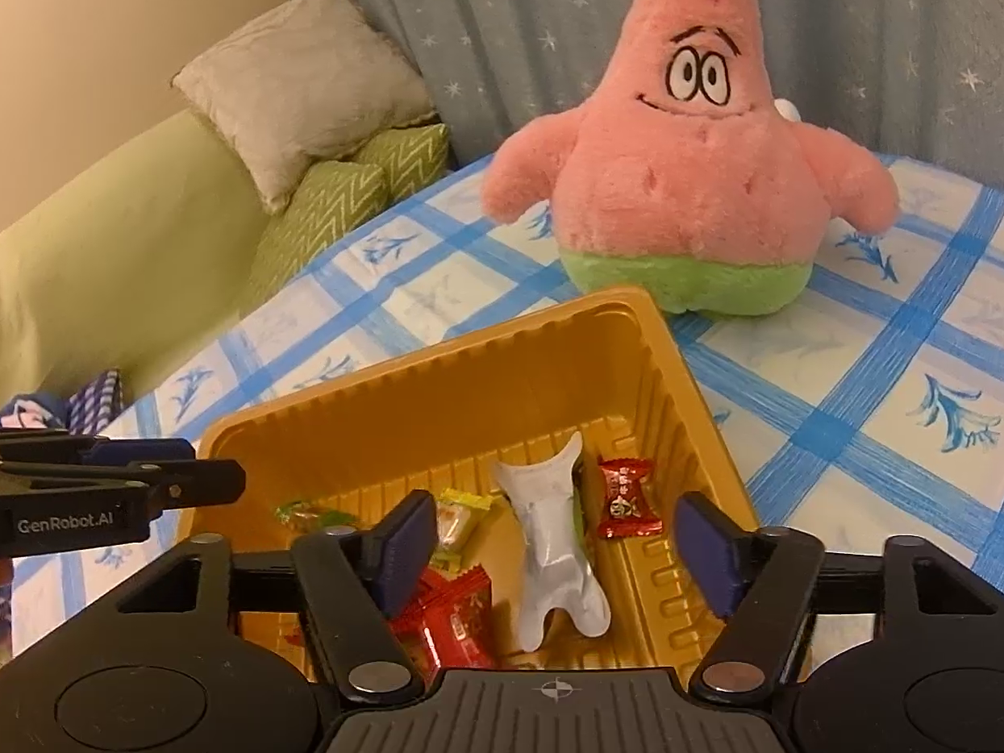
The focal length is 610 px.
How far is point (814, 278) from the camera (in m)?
0.381
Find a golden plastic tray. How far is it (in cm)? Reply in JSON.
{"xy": [428, 382], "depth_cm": 31.5}
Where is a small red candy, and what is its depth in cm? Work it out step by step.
Pixel: (626, 498)
Edges: (629, 458), (629, 537)
Span in the image = 537 − 458 = 79 px
Real span ≈ 3.8 cm
Depth = focal length × real span ÷ span in the image = 610 × 3.8 ÷ 79 = 29.3 cm
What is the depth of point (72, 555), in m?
0.353
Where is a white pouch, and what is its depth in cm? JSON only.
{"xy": [552, 551], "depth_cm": 25.8}
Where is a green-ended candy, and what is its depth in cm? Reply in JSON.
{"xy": [308, 513], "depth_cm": 33.3}
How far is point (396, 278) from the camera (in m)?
0.503
